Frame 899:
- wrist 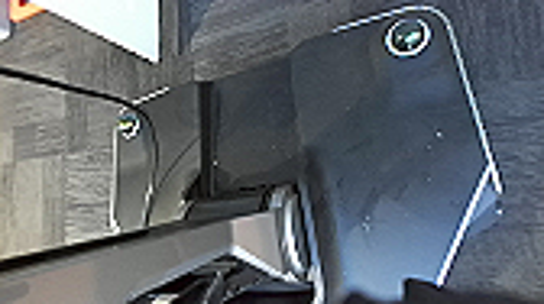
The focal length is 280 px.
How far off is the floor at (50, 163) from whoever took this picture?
1136 millimeters
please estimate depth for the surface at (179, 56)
914 millimeters
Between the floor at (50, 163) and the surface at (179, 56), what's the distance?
724 millimeters
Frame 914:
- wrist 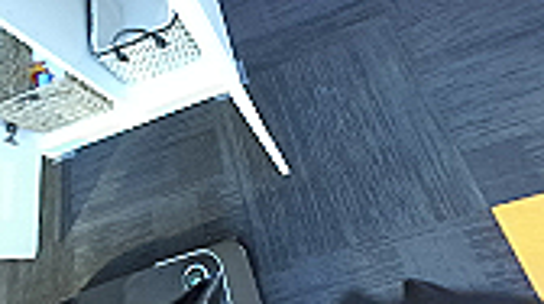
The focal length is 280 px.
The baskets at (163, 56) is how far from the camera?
798 millimeters
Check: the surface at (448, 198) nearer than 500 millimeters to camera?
Nope
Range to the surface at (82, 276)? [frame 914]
931 millimeters
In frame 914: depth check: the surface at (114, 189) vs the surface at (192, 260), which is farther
The surface at (114, 189)
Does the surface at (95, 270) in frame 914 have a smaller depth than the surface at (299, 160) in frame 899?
Nope
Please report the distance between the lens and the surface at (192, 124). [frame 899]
540 millimeters
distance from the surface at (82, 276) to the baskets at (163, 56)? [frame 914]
765 millimeters
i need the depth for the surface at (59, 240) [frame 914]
989 millimeters
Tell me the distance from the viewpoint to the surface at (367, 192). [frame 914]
821 millimeters
